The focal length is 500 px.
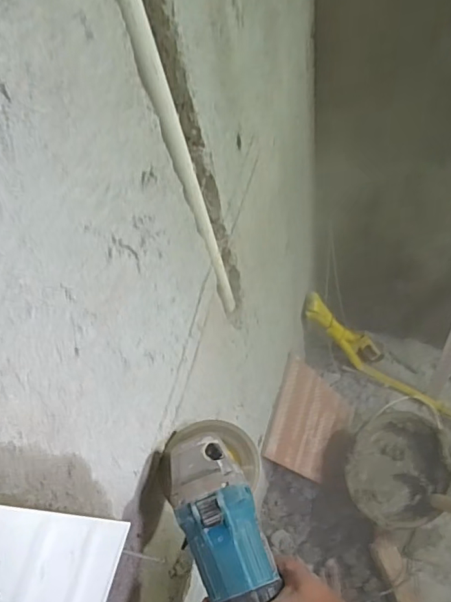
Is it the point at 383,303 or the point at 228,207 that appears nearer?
the point at 228,207

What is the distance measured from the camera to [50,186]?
0.291m

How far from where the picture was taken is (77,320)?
1.068 feet

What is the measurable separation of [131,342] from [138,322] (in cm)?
1.8

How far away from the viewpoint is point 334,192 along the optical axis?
3.252 feet

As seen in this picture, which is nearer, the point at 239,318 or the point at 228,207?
the point at 228,207

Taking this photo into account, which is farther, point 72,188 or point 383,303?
point 383,303

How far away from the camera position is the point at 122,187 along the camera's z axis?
35.7 cm

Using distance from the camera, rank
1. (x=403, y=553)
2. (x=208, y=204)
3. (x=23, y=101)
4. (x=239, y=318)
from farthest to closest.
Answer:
(x=403, y=553) > (x=239, y=318) > (x=208, y=204) > (x=23, y=101)

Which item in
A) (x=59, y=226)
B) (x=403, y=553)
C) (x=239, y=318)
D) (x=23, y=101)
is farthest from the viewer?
(x=403, y=553)

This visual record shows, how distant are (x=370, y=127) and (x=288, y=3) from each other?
271 mm

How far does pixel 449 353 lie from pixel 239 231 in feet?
2.522

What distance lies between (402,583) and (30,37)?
1212 millimetres

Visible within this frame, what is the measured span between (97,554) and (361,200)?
0.824 m

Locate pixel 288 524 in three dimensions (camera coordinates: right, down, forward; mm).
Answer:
(169, 605, 1254)

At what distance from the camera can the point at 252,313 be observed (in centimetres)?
74.1

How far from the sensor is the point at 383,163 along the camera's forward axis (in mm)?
904

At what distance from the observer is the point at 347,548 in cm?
116.7

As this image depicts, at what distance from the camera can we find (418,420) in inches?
45.18

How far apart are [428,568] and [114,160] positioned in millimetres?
1227

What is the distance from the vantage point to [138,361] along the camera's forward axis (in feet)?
1.345

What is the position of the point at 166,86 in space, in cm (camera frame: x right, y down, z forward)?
(-3.8, -14.2, 41.6)

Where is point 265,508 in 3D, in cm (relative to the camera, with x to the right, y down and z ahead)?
(11.1, 57.9, 131.0)
